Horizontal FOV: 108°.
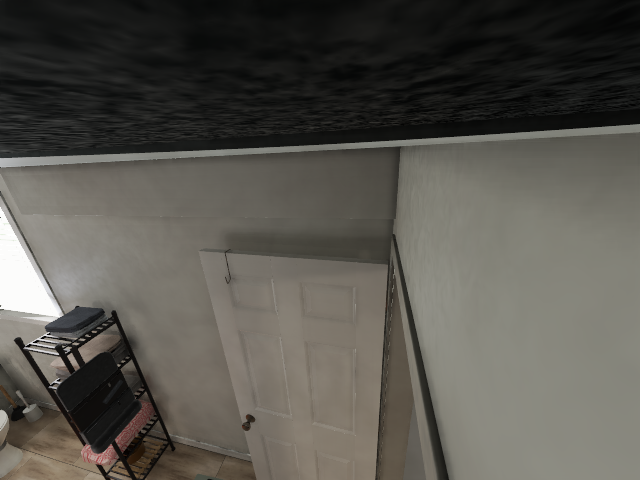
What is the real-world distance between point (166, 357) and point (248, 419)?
31.13 inches

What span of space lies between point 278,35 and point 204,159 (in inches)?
38.92

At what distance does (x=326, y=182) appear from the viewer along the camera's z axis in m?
0.94

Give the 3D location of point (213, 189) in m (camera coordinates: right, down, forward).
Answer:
(-0.481, -0.228, 1.062)

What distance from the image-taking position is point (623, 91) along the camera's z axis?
1.545 feet

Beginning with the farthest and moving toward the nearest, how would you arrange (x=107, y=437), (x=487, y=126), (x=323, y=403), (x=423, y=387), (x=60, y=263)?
(x=60, y=263) > (x=107, y=437) > (x=323, y=403) > (x=487, y=126) > (x=423, y=387)

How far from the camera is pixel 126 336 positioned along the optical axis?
1.66m

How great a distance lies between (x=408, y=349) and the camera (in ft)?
1.47

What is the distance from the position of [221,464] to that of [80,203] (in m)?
2.27

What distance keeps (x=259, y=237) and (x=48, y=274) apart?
5.710 feet

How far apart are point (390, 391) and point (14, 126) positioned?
60.82 inches

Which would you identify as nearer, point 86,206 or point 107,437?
point 86,206

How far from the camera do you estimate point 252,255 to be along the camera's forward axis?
3.337ft

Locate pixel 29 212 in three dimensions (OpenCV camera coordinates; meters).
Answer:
(-1.705, -0.161, 1.379)

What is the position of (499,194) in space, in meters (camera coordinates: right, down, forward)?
(0.126, -0.032, 0.166)

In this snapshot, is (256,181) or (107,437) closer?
(256,181)

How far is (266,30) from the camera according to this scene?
0.17 m

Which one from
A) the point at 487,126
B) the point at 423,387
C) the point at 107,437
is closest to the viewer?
the point at 423,387

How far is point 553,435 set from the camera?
0.363ft

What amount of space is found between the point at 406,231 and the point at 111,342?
2.08m

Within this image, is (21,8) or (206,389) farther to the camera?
(206,389)

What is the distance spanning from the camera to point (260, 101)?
0.39 m

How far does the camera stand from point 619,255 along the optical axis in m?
0.08
